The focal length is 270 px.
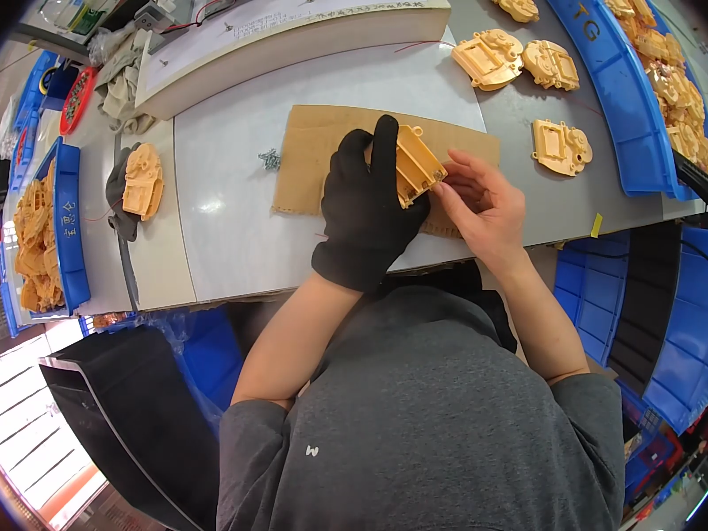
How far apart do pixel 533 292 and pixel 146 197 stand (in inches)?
18.71

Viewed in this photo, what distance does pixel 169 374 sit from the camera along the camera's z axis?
470 mm

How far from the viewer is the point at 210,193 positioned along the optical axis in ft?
0.976

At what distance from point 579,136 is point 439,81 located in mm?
200

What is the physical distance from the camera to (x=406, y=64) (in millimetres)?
255

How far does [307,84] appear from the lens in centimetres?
26.9

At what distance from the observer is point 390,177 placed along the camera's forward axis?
0.717 feet

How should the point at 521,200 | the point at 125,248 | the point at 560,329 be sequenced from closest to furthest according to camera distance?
the point at 521,200, the point at 560,329, the point at 125,248

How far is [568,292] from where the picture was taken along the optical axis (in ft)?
2.939

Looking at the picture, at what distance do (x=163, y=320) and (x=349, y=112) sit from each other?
495 mm

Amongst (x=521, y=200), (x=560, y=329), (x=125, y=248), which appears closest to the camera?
(x=521, y=200)

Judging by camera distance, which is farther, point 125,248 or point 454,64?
point 125,248

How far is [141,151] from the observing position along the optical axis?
0.258 metres

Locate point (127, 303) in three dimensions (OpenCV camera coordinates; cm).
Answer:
(-38.2, 6.2, 33.4)

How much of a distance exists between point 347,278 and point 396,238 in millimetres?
58

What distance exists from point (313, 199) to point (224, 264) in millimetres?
137

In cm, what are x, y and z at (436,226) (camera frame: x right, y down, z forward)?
(8.8, -4.1, 27.8)

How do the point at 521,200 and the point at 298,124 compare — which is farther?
the point at 298,124

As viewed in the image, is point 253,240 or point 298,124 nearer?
point 298,124

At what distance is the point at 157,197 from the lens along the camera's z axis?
291 mm

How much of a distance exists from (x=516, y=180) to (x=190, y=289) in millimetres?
438

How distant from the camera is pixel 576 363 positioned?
0.764 ft

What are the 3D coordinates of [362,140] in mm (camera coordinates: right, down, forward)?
(7, -106, 212)
